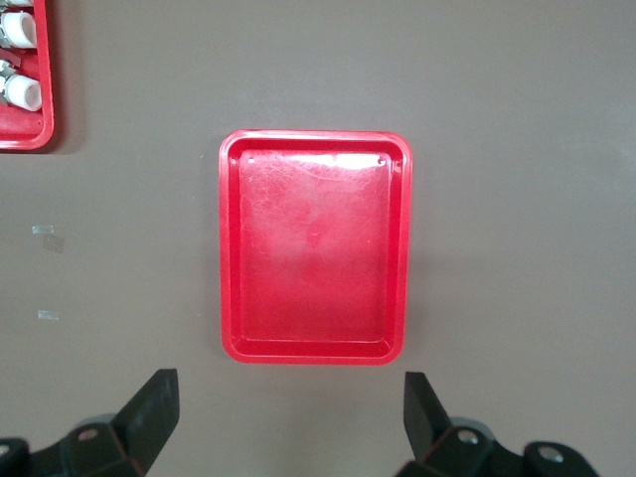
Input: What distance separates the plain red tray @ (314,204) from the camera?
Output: 55.7 cm
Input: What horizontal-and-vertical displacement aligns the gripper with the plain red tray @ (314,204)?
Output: 0.6 cm right, then 6.5 cm up
